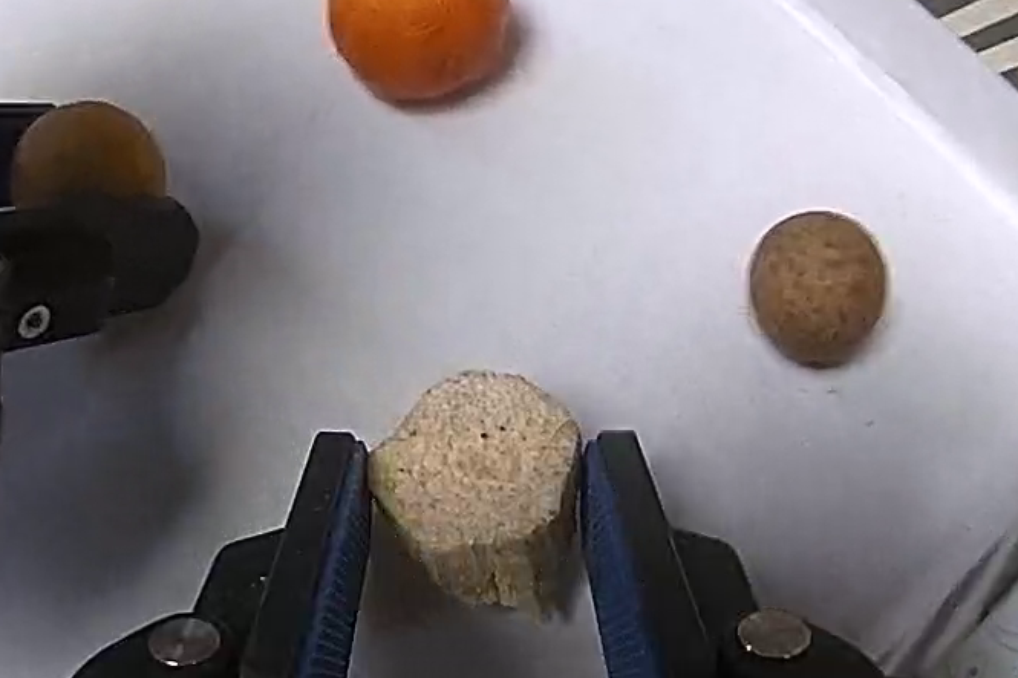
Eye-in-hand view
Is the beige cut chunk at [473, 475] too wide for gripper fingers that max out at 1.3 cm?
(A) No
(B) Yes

B

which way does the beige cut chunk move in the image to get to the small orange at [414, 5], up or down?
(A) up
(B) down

A

